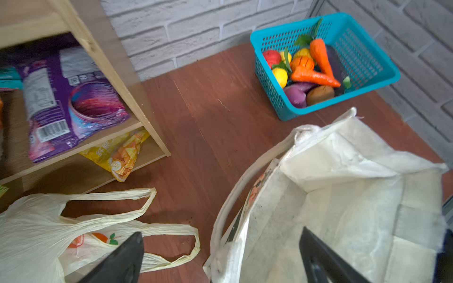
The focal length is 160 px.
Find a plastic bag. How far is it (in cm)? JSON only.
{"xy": [115, 154], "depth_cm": 36.8}
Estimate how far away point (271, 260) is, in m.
0.352
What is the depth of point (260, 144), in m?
0.445
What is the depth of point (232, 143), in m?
0.442
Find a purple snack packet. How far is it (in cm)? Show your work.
Location: (74, 105)
Opposite edges: (45, 56), (81, 140)
Size in the image = sqrt((81 - 45)^2 + (140 - 56)^2) = 91 px
Real size: about 13.7 cm
Depth = focal length * real size / size in the image = 160 * 13.7 / 91 = 24.1 cm
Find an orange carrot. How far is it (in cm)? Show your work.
Location: (302, 75)
Opposite edges: (292, 72), (336, 79)
Size in the image = sqrt((336 - 292)^2 + (79 - 72)^2) = 45 px
Real size: about 13.1 cm
Depth = focal length * real size / size in the image = 160 * 13.1 / 45 = 46.6 cm
